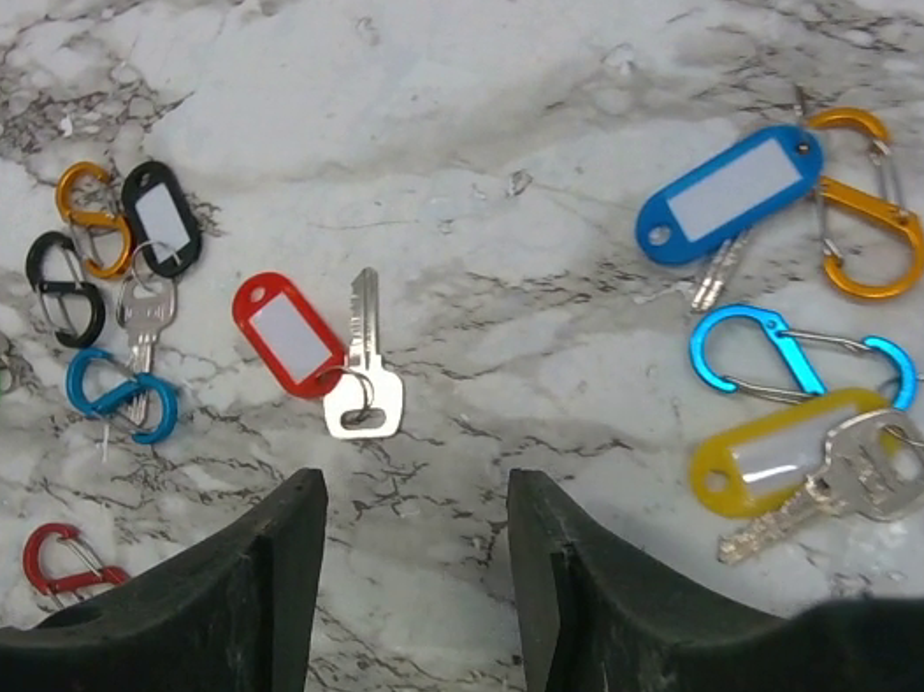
1. Right or left — which way should the gripper go to line up with the silver key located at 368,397?
Left
2. The blue carabiner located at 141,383 is the destination. Which way should the silver key be pushed: left or right?
Left
3. What should the robot do to move the blue carabiner located at 141,383 to where the red tag located at 278,322 is? Give the distances along the camera's left/right, up/down and forward/back.
4.7 centimeters to the right / 1.9 centimeters up / 0.8 centimeters back
